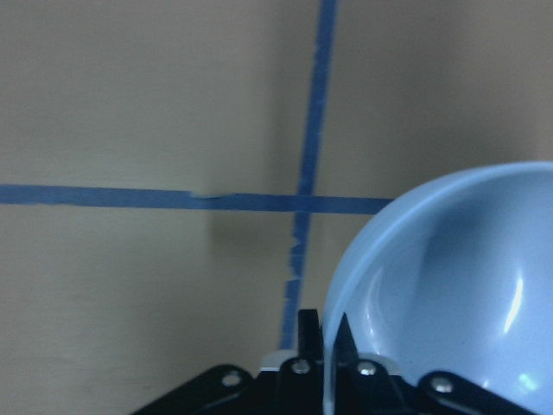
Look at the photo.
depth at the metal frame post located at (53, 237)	Not found
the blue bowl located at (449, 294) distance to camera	8.0 inches
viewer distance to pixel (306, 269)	9.8 inches
